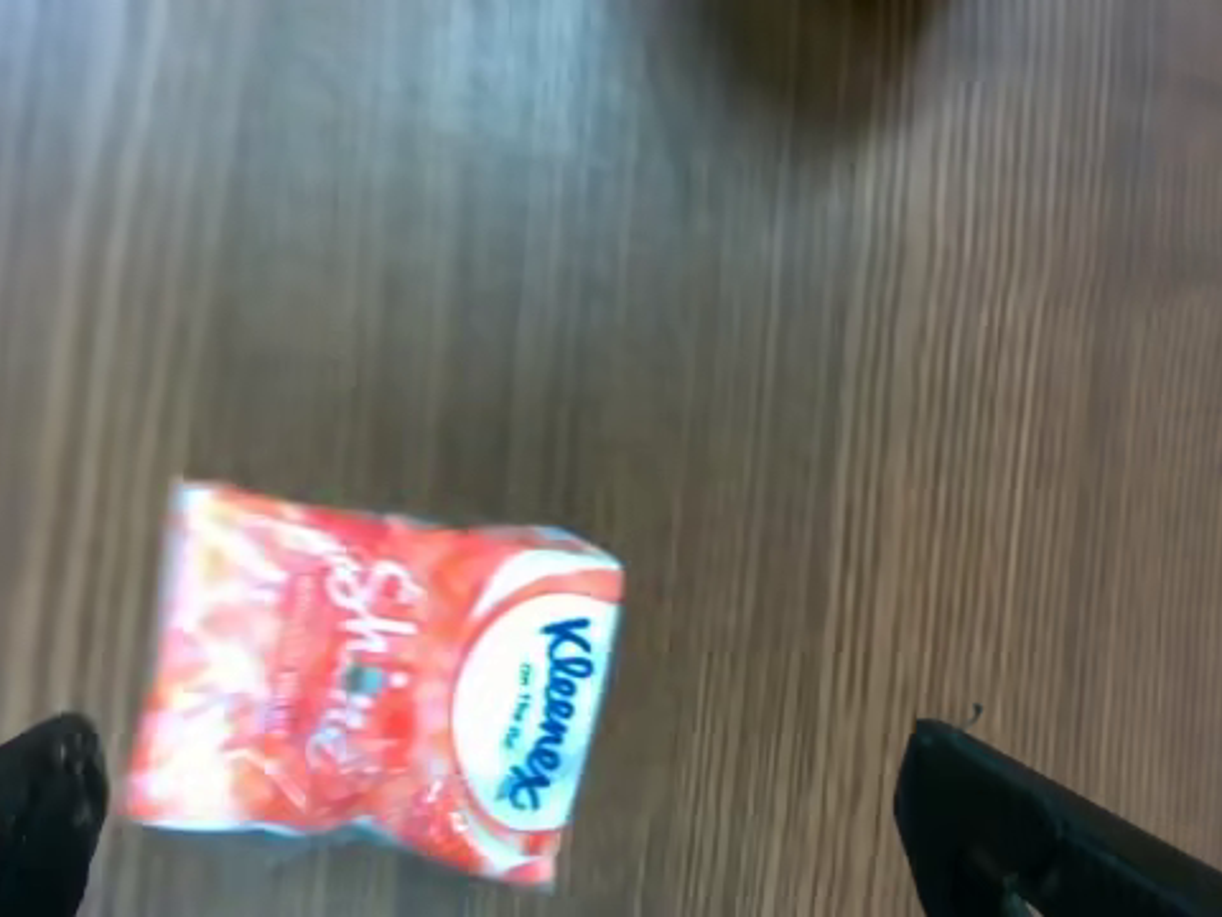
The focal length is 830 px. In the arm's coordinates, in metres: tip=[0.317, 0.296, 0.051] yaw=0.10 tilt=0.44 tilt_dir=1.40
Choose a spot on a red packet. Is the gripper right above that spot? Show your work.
Red packet: at (388, 645)
Going straight down, the gripper lands at: (478, 692)
Offset right in the image ≈ -0.013 m
Offset up in the image ≈ 0.006 m
Image right, in the arm's axes = (cos(yaw), sin(yaw)) = (cos(0.10), sin(0.10)) = (0.995, 0.100)
Image up, in the arm's axes = (-sin(yaw), cos(yaw)) = (-0.100, 0.995)
Move = offset right × image right + offset up × image up = -0.013 × (0.995, 0.100) + 0.006 × (-0.100, 0.995) = (-0.014, 0.005) m
Goal = tip + move = (0.317, 0.296) + (-0.014, 0.005) = (0.303, 0.301) m
Distance to move = √((-0.014)² + 0.005²) = 0.015 m
Lined up (within 0.02 m)? 0.015 < 0.02, so yes
